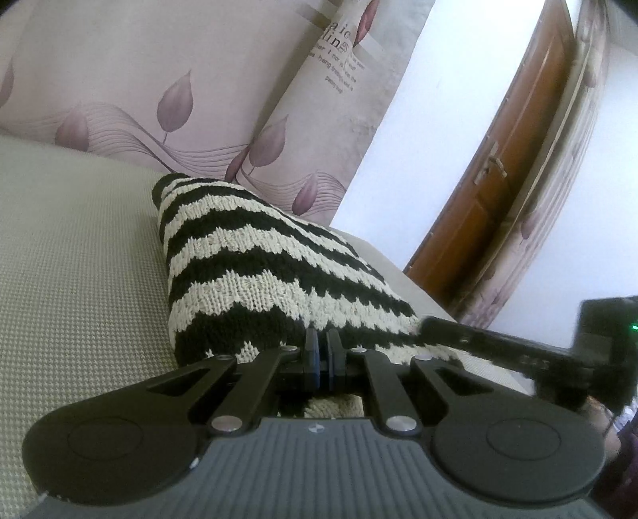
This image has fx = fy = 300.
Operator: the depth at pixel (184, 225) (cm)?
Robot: 16.5 centimetres.
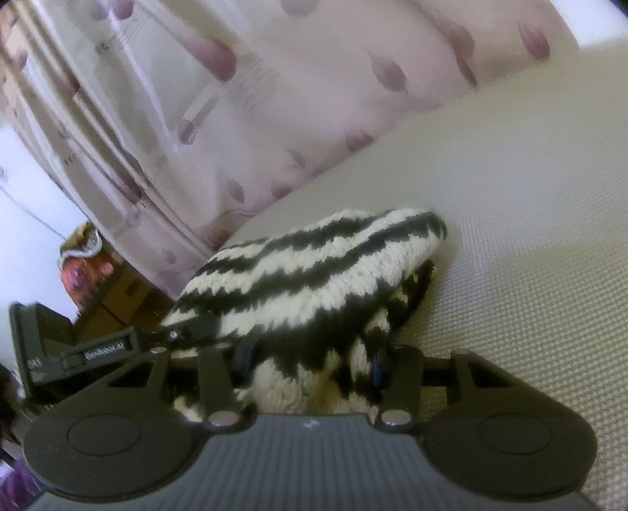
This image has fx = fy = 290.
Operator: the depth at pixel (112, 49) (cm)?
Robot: 50.3 centimetres.
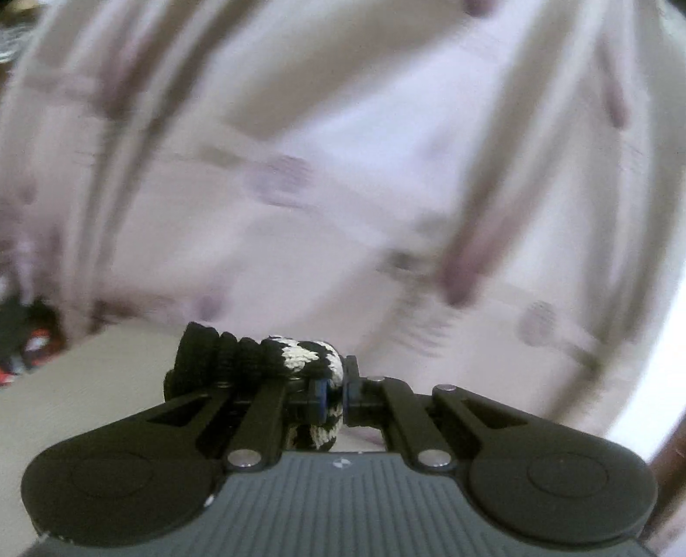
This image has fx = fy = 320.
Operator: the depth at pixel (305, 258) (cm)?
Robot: 45.9 centimetres.
